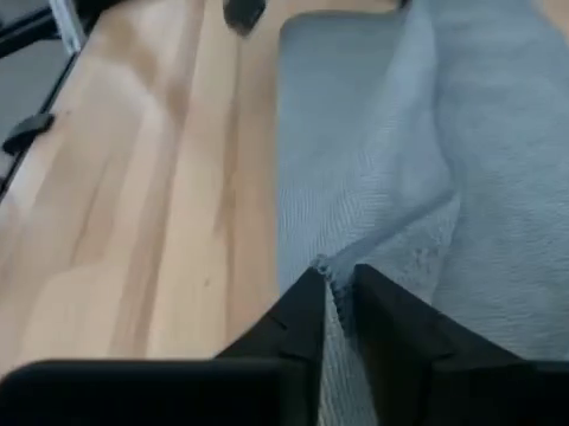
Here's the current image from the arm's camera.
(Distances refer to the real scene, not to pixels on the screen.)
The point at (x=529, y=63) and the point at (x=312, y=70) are 126 mm apart.
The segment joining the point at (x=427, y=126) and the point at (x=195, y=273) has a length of 144 mm.
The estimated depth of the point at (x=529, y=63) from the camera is 203 mm.
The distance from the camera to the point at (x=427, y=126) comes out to 186 mm.
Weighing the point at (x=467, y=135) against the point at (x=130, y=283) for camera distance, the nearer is the point at (x=467, y=135).
